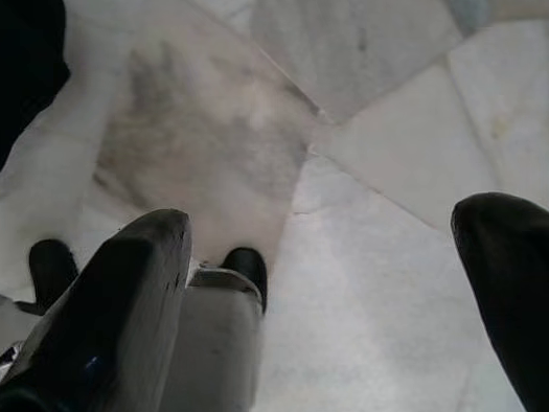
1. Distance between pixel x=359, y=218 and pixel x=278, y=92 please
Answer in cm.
22.1 cm
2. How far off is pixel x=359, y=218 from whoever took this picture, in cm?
63.5 cm
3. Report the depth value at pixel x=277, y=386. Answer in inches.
25.1 in
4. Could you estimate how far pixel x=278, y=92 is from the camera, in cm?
62.9 cm
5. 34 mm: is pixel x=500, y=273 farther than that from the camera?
Yes
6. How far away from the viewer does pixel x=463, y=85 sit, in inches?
25.1 in
